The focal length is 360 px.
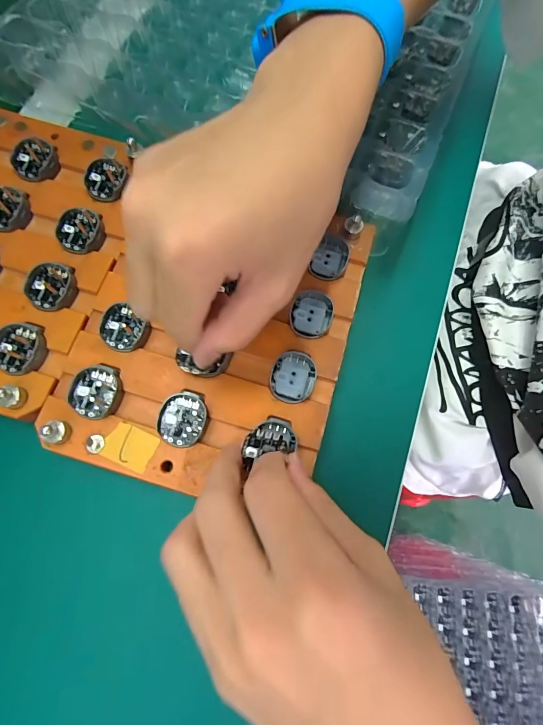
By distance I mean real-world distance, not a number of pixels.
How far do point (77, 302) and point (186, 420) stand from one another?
99 mm

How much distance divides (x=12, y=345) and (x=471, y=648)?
1.967 feet

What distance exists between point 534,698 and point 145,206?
67.6cm

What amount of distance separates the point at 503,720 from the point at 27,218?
0.712 metres

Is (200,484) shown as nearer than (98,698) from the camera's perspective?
Yes

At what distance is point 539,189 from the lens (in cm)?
32.1

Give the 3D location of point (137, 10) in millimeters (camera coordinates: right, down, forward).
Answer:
(-105, -276, 284)

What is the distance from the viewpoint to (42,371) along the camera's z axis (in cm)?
20.3

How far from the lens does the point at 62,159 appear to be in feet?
0.794

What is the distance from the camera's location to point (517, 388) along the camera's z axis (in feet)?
0.996

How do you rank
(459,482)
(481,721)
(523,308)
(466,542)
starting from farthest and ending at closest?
(466,542) > (481,721) > (459,482) > (523,308)

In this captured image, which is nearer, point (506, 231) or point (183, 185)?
point (183, 185)

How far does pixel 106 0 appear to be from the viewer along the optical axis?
28.6 centimetres

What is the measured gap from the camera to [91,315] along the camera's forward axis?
0.213 m

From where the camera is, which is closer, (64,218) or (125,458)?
(125,458)

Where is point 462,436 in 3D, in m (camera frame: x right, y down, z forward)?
(0.183, 0.071, 0.347)

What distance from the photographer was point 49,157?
0.773 feet

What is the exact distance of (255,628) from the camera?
10.6 cm

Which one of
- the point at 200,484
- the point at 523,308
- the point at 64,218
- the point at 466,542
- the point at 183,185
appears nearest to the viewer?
the point at 183,185

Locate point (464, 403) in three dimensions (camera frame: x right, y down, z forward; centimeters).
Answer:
(18.5, 3.9, 34.6)

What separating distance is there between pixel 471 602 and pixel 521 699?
114mm

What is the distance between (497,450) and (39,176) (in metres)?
0.427

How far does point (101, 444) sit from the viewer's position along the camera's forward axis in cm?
19.1
